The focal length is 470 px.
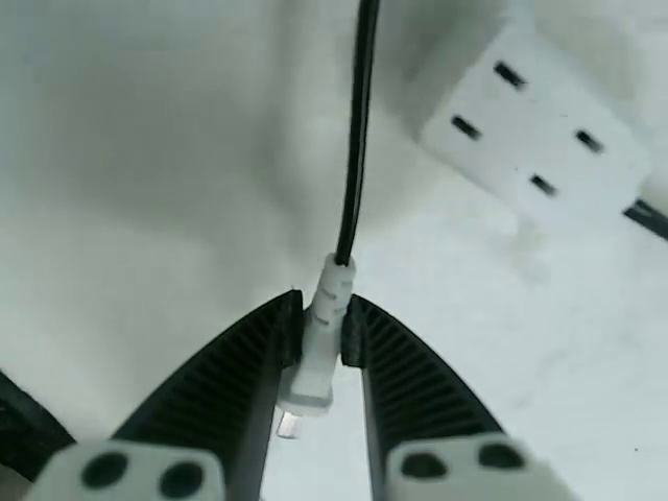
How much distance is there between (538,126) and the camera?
10.0 cm

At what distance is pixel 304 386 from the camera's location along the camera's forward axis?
12.6 cm

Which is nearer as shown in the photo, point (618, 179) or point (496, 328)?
point (618, 179)

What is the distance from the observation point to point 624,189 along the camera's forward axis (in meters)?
0.110

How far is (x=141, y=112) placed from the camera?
0.125m

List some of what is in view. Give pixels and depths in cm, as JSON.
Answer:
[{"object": "white socket block", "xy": [526, 120], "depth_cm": 10.0}, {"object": "white two-prong plug", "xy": [310, 370], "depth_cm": 12.5}, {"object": "table", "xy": [126, 158], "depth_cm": 13.3}]

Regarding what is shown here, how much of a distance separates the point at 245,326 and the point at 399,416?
1.72 inches

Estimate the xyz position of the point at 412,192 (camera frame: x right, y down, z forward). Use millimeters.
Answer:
(23, -14, 132)

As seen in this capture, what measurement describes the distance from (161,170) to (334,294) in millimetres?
61

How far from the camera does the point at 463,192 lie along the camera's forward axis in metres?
0.131

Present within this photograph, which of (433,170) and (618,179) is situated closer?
(618,179)

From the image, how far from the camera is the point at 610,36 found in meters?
0.108

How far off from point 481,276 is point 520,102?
6.2 cm

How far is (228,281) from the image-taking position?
0.153 m

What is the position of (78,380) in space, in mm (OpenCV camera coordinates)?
(-96, 53, 183)

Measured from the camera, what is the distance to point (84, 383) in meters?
0.184

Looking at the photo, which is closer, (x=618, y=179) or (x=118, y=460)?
(x=118, y=460)

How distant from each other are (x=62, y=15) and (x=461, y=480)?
0.426 ft
